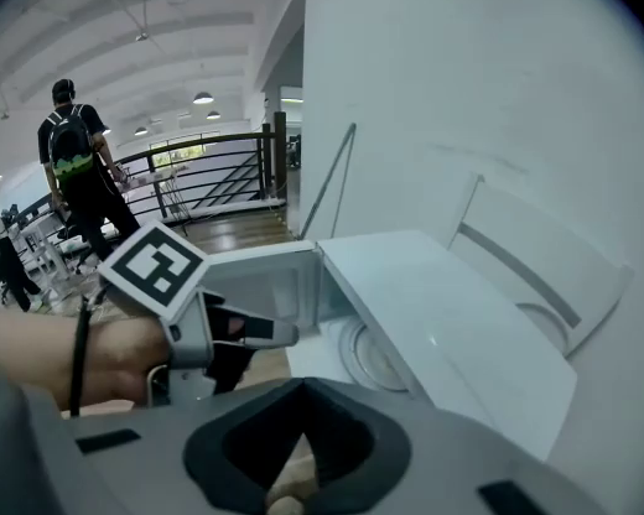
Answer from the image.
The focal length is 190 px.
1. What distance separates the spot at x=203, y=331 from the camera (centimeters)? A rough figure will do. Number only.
11
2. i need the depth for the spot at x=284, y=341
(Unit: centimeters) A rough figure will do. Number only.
18
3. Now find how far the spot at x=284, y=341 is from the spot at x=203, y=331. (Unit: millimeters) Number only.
90
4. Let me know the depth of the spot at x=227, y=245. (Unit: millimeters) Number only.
1875
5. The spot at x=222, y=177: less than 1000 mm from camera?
no
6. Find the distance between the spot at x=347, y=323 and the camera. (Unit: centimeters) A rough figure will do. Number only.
44
